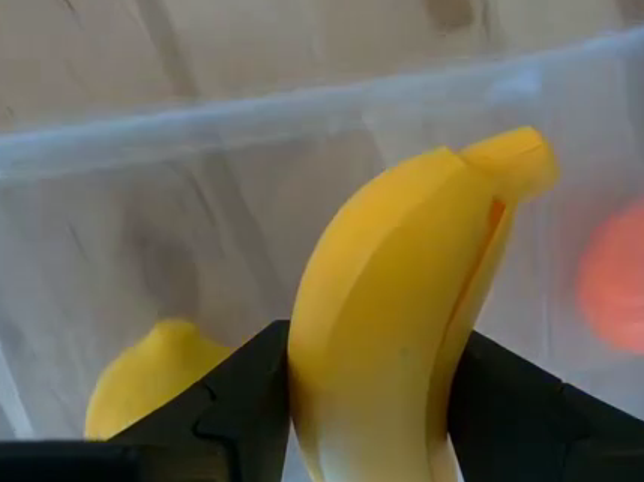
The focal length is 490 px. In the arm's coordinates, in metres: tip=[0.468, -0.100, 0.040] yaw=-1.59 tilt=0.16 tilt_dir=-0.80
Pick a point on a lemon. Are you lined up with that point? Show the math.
Lemon: pixel (153, 380)
Where the gripper would land: (374, 346)
Error right in the picture ~ -0.052 m
Error up in the picture ~ -0.011 m
Picture right, in the arm's axes = (cos(yaw), sin(yaw)) = (cos(-1.59), sin(-1.59)) = (-0.019, -1.000)
Picture up, in the arm's axes = (-sin(yaw), cos(yaw)) = (1.000, -0.019)
Move = error right * picture right + error up * picture up = -0.052 * (-0.019, -1.000) + (-0.011) * (1.000, -0.019) = (-0.010, 0.052) m
Goal = tip + move = (0.468, -0.100) + (-0.010, 0.052) = (0.458, -0.048) m
Distance to move = sqrt((-0.010)**2 + 0.052**2) = 0.053 m
Lined up (within 0.02 m)? 0.053 >= 0.02, so no
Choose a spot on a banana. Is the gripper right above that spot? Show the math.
Banana: pixel (401, 317)
Where the gripper would land: (374, 346)
Error right in the picture ~ -0.001 m
Error up in the picture ~ 0.017 m
Picture right, in the arm's axes = (cos(yaw), sin(yaw)) = (cos(-1.59), sin(-1.59)) = (-0.019, -1.000)
Picture up, in the arm's axes = (-sin(yaw), cos(yaw)) = (1.000, -0.019)
Move = error right * picture right + error up * picture up = -0.001 * (-0.019, -1.000) + 0.017 * (1.000, -0.019) = (0.017, 0.001) m
Goal = tip + move = (0.468, -0.100) + (0.017, 0.001) = (0.485, -0.099) m
Distance to move = sqrt(0.017**2 + 0.001**2) = 0.017 m
Lined up (within 0.02 m)? 0.017 < 0.02, so yes
